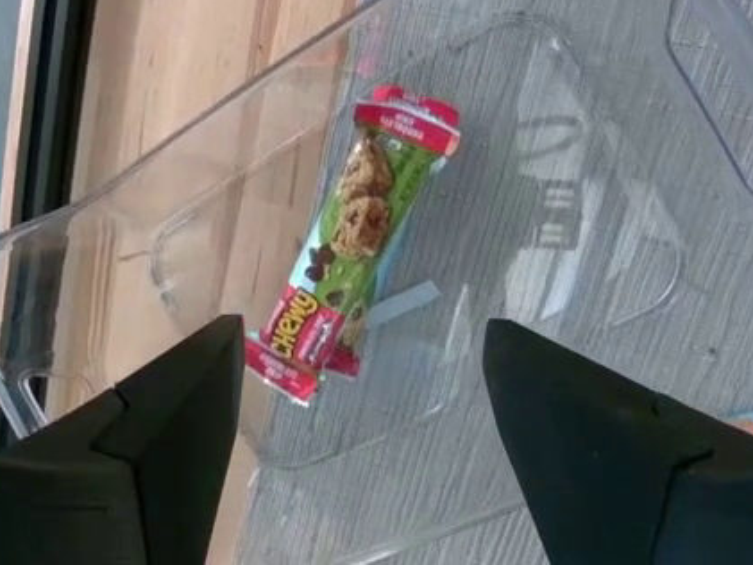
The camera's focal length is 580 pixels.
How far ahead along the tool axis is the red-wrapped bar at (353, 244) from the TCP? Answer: about 0.127 meters
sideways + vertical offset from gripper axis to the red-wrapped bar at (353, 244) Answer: right by 0.002 meters, down by 0.024 meters
